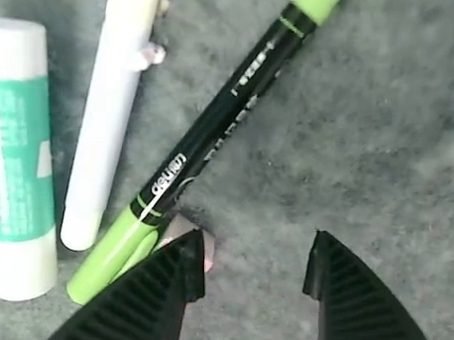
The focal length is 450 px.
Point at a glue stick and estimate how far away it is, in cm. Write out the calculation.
Pixel: (8, 150)
Opposite edges: (0, 18), (33, 298)
Span in pixels = sqrt((33 - 0)^2 + (298 - 18)^2) = 282 px
Physical span ≈ 8.6 cm
Distance from the camera = focal length * physical span / span in pixels = 450 * 8.6 / 282 = 13.7 cm
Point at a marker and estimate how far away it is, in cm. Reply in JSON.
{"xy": [243, 86], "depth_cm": 12.6}
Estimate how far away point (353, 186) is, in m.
0.144
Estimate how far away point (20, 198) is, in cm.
13.1
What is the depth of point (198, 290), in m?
0.126
